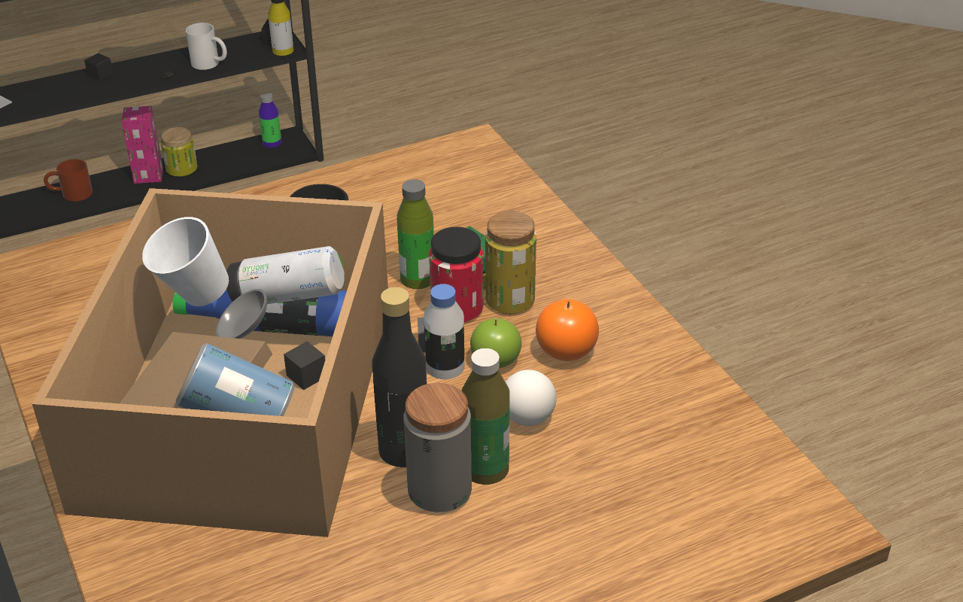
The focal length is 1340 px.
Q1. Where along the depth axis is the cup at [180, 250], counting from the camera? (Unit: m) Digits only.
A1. 1.65

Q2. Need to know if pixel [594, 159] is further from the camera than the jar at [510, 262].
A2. Yep.

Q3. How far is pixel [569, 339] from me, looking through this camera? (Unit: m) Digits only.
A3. 1.65

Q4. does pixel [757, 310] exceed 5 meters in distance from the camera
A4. Nope.

